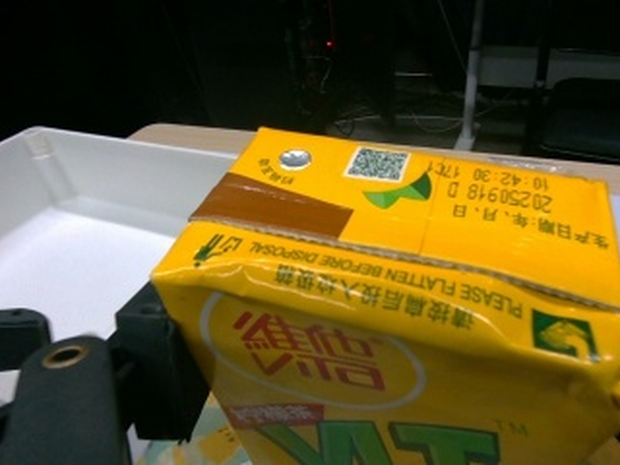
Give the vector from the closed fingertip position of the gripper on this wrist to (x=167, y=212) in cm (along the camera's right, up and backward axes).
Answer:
(-15.7, 2.8, -31.4)

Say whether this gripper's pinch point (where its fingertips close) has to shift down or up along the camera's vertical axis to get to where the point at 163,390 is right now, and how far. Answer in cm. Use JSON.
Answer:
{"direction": "down", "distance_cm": 1.8}

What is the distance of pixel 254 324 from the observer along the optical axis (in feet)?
0.213

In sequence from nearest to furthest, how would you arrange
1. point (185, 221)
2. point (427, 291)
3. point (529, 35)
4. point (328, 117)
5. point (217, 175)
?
point (427, 291)
point (217, 175)
point (185, 221)
point (529, 35)
point (328, 117)

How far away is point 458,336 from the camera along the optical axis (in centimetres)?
5.3

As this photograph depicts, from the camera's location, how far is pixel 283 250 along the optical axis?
6.4 cm

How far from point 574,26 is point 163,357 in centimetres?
105.1

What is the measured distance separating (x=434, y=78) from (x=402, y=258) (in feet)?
7.328

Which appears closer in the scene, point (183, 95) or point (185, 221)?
point (185, 221)

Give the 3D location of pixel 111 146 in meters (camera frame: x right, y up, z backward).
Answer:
(-0.183, 0.080, -0.405)

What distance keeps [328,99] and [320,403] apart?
2.039m

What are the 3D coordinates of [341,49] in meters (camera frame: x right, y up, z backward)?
(0.157, 0.876, -2.004)

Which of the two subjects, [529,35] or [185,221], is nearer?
[185,221]

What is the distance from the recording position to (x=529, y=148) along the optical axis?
0.957 metres

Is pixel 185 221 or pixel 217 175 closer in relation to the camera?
pixel 217 175

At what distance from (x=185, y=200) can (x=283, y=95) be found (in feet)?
4.367

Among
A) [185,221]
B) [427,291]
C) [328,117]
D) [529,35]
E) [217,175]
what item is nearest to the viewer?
[427,291]

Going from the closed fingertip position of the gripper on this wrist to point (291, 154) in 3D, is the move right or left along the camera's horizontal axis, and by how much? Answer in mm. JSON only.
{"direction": "left", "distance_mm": 22}

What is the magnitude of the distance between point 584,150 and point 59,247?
95.6cm

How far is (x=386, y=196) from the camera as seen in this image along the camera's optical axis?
2.84 inches

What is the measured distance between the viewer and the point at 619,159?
830mm

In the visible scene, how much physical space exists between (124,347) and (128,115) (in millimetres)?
1628

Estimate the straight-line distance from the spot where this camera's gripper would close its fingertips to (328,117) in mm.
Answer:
1925

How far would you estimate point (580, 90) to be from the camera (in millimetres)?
1009

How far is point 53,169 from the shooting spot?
1.502 ft

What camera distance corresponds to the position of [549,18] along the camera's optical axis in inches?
32.18

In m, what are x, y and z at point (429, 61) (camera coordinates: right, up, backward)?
(0.595, 0.853, -2.044)
